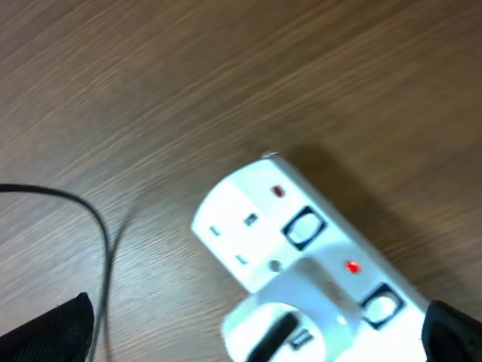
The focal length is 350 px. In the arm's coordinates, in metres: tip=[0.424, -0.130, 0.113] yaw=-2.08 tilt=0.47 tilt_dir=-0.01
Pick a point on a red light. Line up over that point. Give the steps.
Red light: pixel (352, 265)
Where the gripper would land: (300, 251)
Error right in the image ~ 0.027 m
Error up in the image ~ -0.007 m
Image right, in the arm's axes = (cos(yaw), sin(yaw)) = (cos(-2.08), sin(-2.08)) = (-0.487, -0.873)
Image up, in the arm's axes = (-sin(yaw), cos(yaw)) = (0.873, -0.487)
Move = error right * image right + error up * image up = 0.027 * (-0.487, -0.873) + (-0.007) * (0.873, -0.487) = (-0.019, -0.020) m
New position = tip + move = (0.424, -0.130) + (-0.019, -0.020) = (0.405, -0.150) m
Length of the move = sqrt((-0.019)**2 + (-0.020)**2) = 0.028 m
Lined up before the move (within 0.02 m)? 0.028 >= 0.02, so no
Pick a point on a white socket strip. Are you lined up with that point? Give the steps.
White socket strip: pixel (267, 222)
Where the gripper would land: (300, 251)
Error right in the image ~ -0.019 m
Error up in the image ~ 0.016 m
Image right, in the arm's axes = (cos(yaw), sin(yaw)) = (cos(-2.08), sin(-2.08)) = (-0.487, -0.873)
Image up, in the arm's axes = (-sin(yaw), cos(yaw)) = (0.873, -0.487)
Move = error right * image right + error up * image up = -0.019 * (-0.487, -0.873) + 0.016 * (0.873, -0.487) = (0.023, 0.009) m
New position = tip + move = (0.424, -0.130) + (0.023, 0.009) = (0.447, -0.121) m
Length of the move = sqrt(0.023**2 + 0.009**2) = 0.025 m
Lined up (within 0.02 m)? 0.025 >= 0.02, so no
